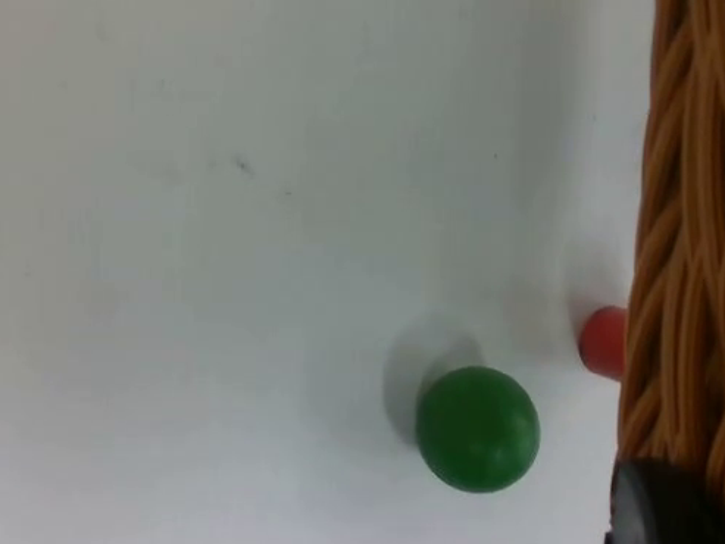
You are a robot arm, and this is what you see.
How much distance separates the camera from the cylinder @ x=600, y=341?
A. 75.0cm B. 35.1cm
B. 35.1cm

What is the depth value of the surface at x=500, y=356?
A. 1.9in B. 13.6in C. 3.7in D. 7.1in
B. 13.6in

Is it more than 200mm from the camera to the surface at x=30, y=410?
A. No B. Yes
B. Yes

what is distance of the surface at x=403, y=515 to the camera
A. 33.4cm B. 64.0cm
A. 33.4cm

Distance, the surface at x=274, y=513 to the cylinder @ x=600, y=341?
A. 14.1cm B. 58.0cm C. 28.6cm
A. 14.1cm

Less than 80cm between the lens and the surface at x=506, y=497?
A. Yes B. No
A. Yes

